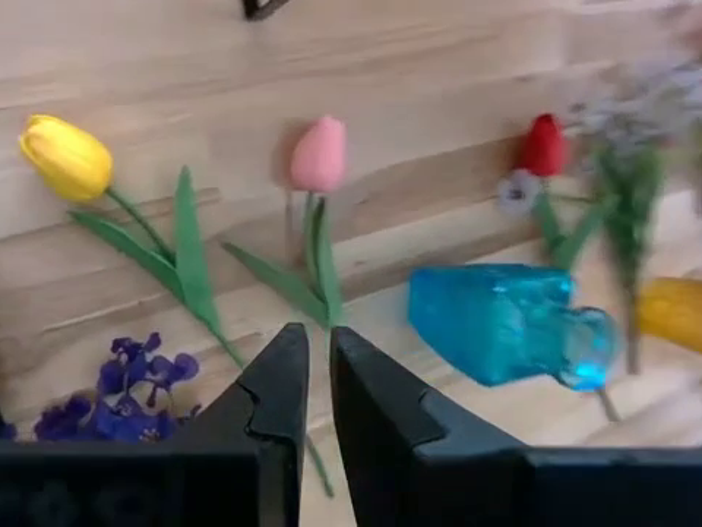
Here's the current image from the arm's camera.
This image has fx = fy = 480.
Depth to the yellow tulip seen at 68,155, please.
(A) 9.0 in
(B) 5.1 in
A
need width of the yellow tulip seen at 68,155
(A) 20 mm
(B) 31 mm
B
